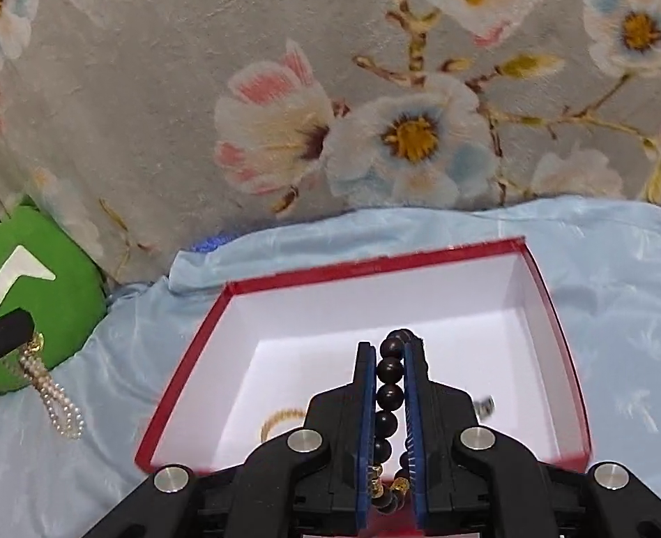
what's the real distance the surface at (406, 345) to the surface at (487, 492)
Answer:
~57mm
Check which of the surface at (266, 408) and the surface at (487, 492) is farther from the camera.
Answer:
The surface at (266, 408)
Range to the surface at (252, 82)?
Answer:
~475mm
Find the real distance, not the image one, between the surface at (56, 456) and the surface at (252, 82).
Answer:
~533mm
